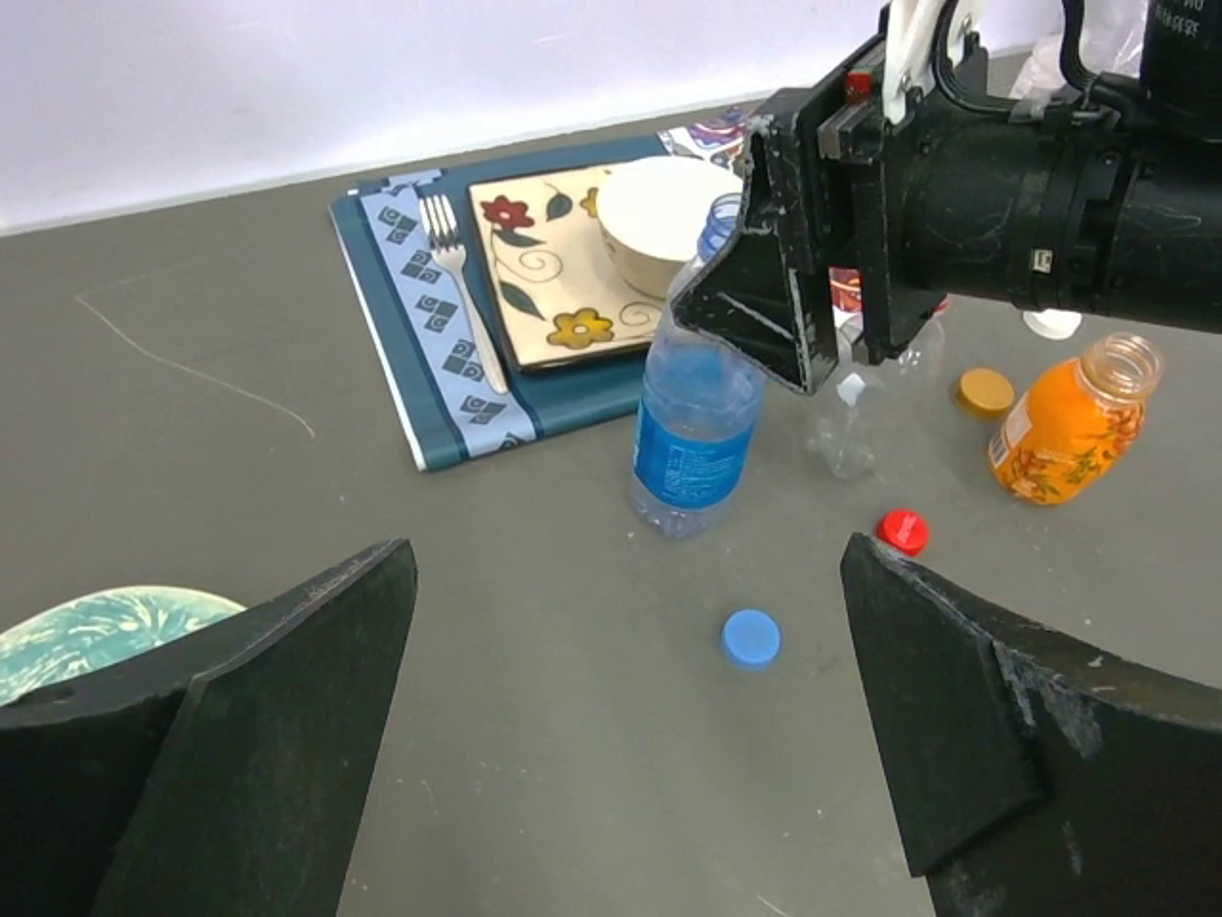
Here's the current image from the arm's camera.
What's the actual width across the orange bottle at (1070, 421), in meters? 0.066 m
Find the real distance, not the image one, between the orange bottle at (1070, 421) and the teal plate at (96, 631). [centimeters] 55.5 cm
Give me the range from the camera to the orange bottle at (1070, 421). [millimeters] 433 mm
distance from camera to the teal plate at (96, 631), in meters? 0.392 m
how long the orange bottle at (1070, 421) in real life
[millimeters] 118 mm
